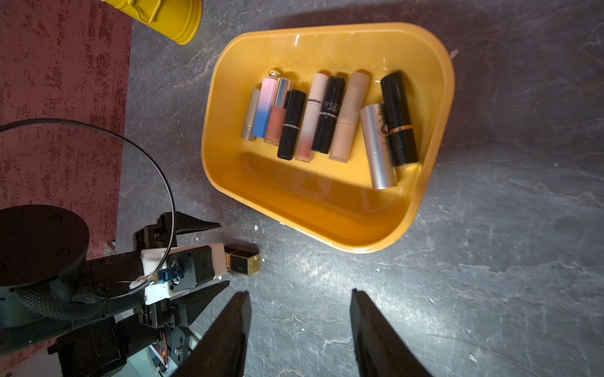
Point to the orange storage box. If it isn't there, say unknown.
(326, 208)
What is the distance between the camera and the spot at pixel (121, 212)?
About 0.544 m.
